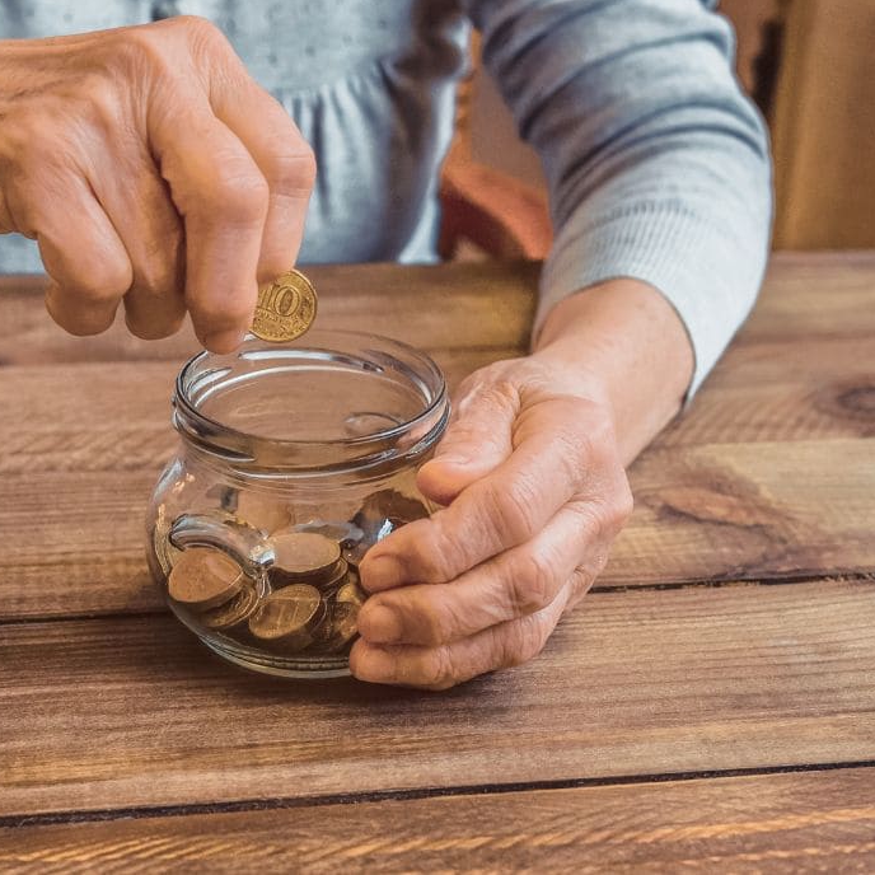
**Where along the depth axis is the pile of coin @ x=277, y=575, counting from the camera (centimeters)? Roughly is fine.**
Roughly 48cm

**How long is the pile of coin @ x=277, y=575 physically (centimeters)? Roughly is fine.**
Roughly 7cm

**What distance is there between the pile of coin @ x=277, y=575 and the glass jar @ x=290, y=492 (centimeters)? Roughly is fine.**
Roughly 2cm

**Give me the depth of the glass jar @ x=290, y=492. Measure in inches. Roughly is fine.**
Roughly 19in

